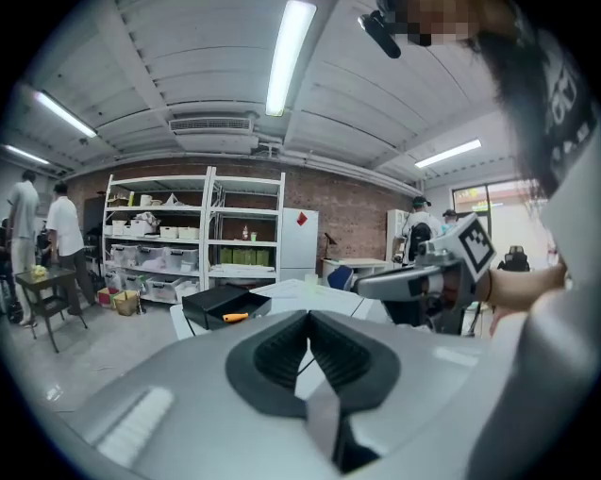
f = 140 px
[INFO] farther item, the screwdriver @ (236, 318) vs the point at (376, 157): point at (376, 157)
[INFO] the container @ (210, 301) z distance from camera (metres): 0.45
[INFO] nearer of the point at (268, 115) and the point at (353, 192): point at (268, 115)
[INFO] depth reading for the point at (345, 269) (metres): 1.52
[INFO] 3D dist the point at (353, 192) to the point at (245, 274) (metres): 2.68
[INFO] the point at (245, 274) vs the point at (332, 210) nearer camera: point at (245, 274)
[INFO] viewer distance to the point at (388, 138) (metres): 1.92
[INFO] 3D dist the container @ (210, 301) to the point at (268, 115) (metres): 1.89
